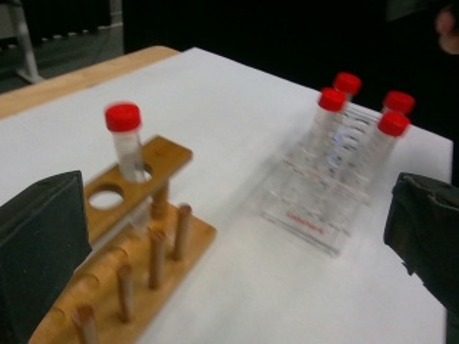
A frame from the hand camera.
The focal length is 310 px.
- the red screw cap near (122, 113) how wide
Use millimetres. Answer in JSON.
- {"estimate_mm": 20}
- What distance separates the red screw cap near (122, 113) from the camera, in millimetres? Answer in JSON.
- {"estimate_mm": 180}
